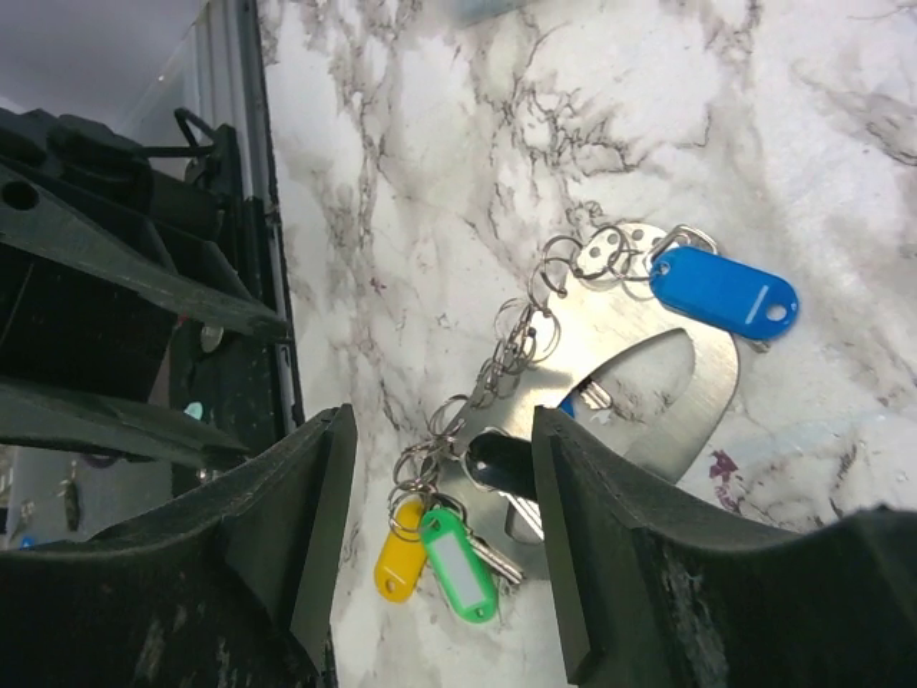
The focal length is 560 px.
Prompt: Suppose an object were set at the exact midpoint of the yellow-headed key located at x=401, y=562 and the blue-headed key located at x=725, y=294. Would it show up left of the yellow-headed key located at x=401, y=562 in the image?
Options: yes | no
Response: no

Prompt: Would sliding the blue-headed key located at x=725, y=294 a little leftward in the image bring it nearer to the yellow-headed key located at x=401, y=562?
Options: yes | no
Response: yes

